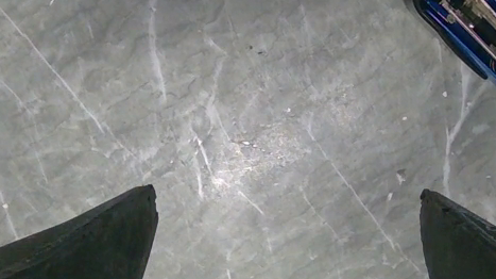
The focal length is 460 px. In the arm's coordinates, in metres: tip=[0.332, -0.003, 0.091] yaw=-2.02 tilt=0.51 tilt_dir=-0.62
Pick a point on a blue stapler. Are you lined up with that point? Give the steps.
Blue stapler: pixel (454, 1)
Spot straight below the gripper: (277, 115)
Offset right in the image ≈ 0.070 m
Offset up in the image ≈ 0.056 m
Image right, in the arm's axes = (cos(yaw), sin(yaw)) = (cos(-2.02), sin(-2.02)) = (-0.434, -0.901)
Image up, in the arm's axes = (-sin(yaw), cos(yaw)) = (0.901, -0.434)
Move = offset right · image right + offset up · image up = 0.070 · (-0.434, -0.901) + 0.056 · (0.901, -0.434) = (0.020, -0.087) m
Target = tip + move = (0.332, -0.003) + (0.020, -0.087) = (0.352, -0.090) m
Distance to move = √(0.020² + (-0.087)²) = 0.089 m
Lined up (within 0.02 m)? 0.089 ≥ 0.02, so no
